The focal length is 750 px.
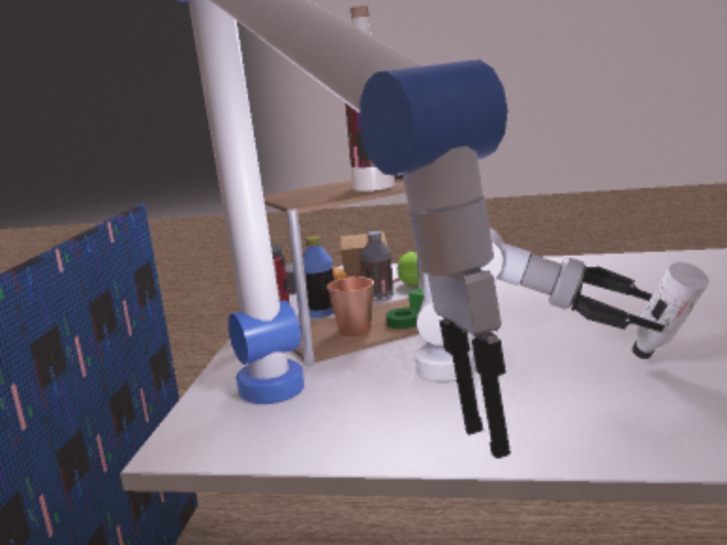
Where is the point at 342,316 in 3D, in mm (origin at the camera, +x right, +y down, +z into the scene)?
(-39, 81, 1370)

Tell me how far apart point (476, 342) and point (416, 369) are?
595 millimetres

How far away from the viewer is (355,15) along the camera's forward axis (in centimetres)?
126.1

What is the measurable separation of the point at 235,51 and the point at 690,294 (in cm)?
71.6

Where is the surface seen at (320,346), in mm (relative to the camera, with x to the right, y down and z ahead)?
(-79, 134, 1347)

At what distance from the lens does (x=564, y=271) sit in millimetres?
1120

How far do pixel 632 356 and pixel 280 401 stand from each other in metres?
0.56

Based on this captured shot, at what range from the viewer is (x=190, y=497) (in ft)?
6.91

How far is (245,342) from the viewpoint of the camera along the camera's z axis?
1125 mm

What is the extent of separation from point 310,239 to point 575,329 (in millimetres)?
528

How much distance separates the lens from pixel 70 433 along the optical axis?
1.50 meters

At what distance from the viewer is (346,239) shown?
1.76 m

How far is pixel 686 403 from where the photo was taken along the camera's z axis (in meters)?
1.06

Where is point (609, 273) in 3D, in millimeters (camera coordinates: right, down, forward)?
(374, 2, 1175)

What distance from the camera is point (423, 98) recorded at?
1.888 ft

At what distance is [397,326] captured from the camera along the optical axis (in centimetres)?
139.9

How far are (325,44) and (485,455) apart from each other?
21.56 inches
